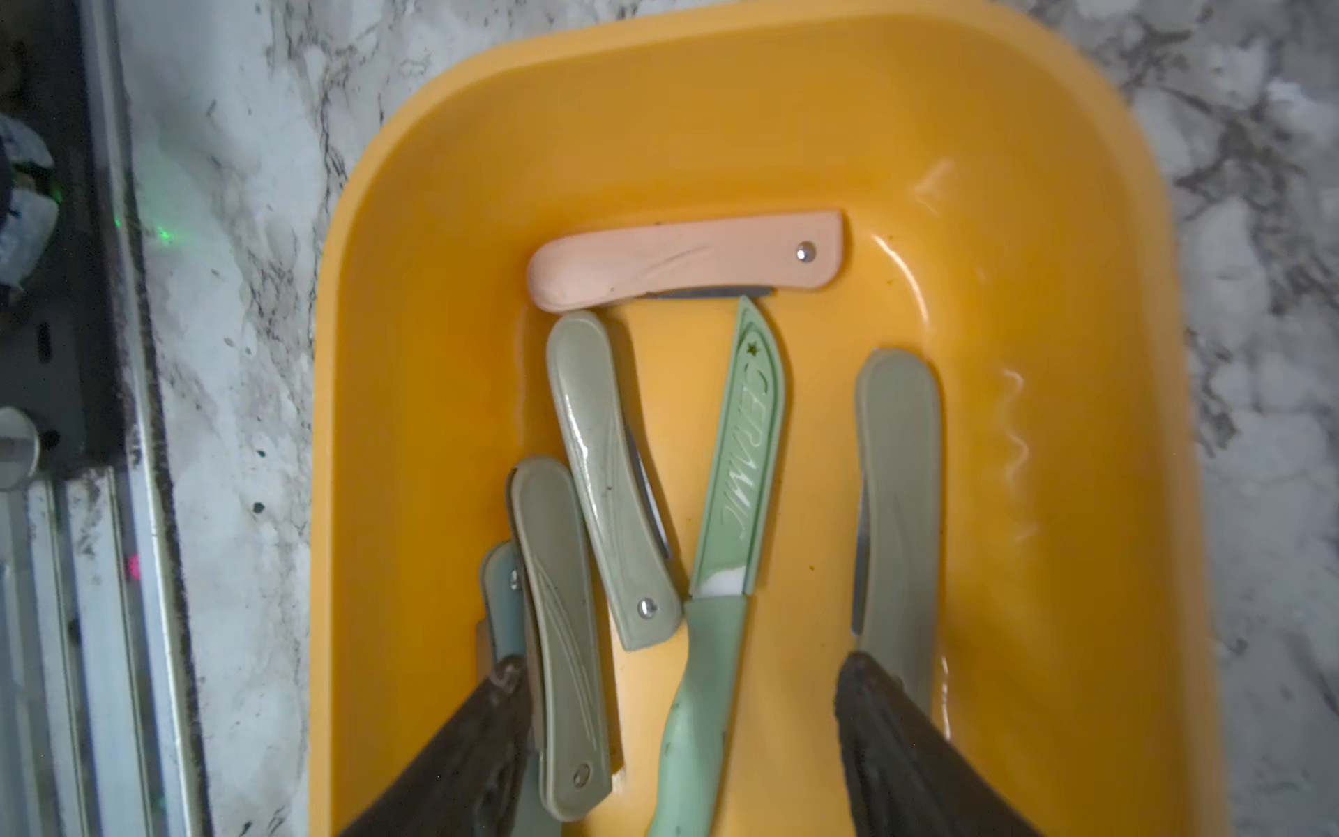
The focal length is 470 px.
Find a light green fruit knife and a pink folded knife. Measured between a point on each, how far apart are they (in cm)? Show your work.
Light green fruit knife: at (740, 465), depth ≈ 14.0 cm
Pink folded knife: at (681, 256), depth ≈ 14.2 cm
Gap in the image plane ≈ 6.1 cm
Depth gap = 14.2 − 14.0 = 0.2 cm
Distance = √(gap in the image plane² + depth gap²) = √(6.1² + 0.2²) = 6.1 cm
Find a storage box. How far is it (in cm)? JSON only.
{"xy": [1051, 217], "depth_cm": 9.6}
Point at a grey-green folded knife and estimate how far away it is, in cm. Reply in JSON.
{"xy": [897, 493], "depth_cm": 12.7}
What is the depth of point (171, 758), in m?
0.17
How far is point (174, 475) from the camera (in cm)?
17.7
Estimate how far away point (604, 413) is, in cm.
14.3
